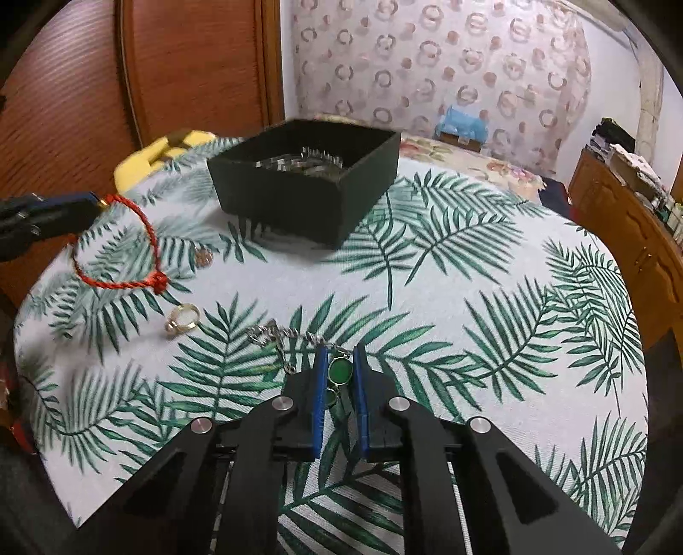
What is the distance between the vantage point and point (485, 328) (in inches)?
5.73

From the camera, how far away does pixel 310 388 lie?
0.297 feet

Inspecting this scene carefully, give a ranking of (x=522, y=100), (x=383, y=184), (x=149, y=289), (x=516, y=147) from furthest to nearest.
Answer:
1. (x=516, y=147)
2. (x=522, y=100)
3. (x=383, y=184)
4. (x=149, y=289)

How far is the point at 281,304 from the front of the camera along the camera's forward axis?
0.159 meters

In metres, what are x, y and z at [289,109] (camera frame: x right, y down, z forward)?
(-0.448, -1.577, 1.915)

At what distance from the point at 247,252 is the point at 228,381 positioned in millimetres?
101

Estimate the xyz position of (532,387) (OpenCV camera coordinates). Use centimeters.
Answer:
(11.4, 5.9, 11.7)

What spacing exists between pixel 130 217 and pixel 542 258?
17.74 inches

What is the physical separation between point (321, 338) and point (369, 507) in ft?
0.308

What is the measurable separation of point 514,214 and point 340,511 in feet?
0.964

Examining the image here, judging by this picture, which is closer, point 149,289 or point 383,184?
point 149,289

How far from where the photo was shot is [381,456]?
0.216 ft

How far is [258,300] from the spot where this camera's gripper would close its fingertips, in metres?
0.068

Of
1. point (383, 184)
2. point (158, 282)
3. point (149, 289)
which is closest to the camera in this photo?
point (158, 282)

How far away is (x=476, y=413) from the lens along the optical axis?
11.3cm

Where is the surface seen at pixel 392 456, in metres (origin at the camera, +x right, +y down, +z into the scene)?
(0.016, 0.051, 0.066)

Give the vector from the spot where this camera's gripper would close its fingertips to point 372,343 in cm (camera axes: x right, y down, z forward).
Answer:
(1.7, -0.6, 1.3)

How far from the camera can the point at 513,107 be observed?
4.044 ft

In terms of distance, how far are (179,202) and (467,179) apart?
334 mm

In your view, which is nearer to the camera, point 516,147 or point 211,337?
point 211,337

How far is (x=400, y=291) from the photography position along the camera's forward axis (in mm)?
165

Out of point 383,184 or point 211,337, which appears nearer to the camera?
point 211,337

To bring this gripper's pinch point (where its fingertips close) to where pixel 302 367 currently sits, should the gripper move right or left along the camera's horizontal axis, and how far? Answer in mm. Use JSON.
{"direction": "left", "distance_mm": 21}

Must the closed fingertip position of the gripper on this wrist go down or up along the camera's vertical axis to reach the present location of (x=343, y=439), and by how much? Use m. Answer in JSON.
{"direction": "down", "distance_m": 0.034}

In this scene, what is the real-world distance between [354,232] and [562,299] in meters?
0.183

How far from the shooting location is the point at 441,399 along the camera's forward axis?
120mm

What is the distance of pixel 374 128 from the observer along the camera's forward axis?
221 mm
